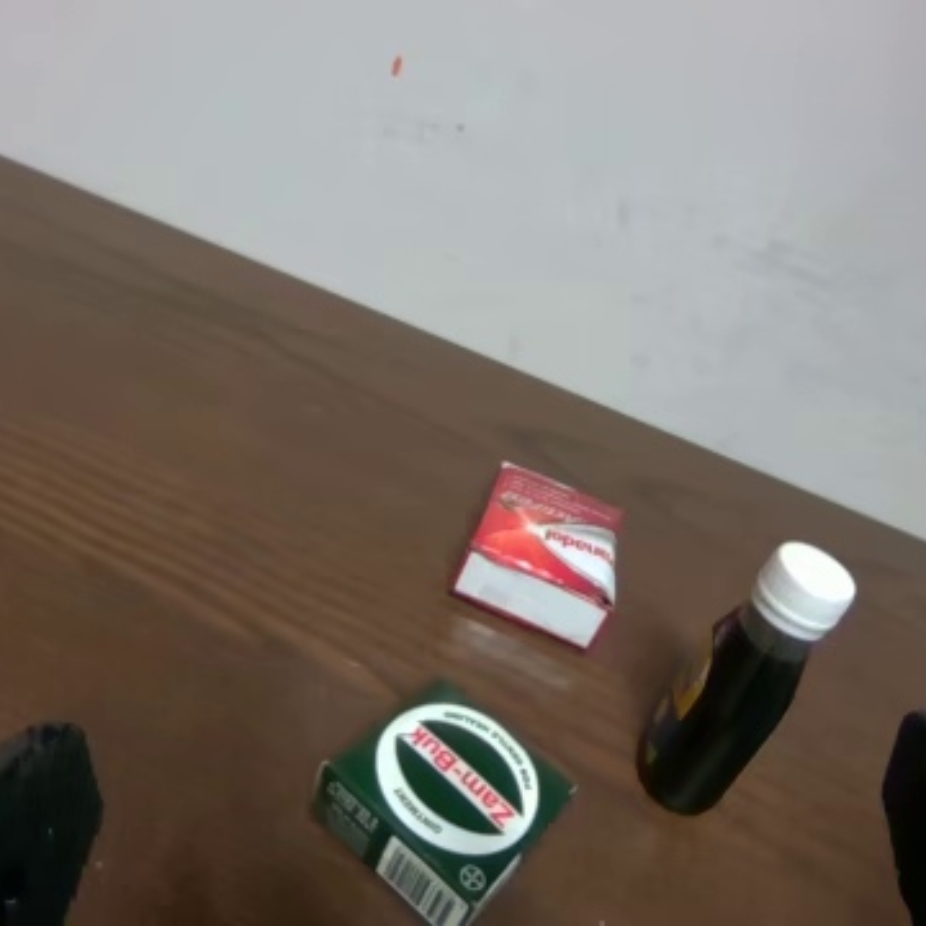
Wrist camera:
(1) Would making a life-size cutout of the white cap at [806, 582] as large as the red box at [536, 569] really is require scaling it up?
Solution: Yes.
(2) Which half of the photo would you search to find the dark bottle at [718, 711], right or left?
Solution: Right.
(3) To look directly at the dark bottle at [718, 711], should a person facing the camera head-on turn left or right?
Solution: Left.
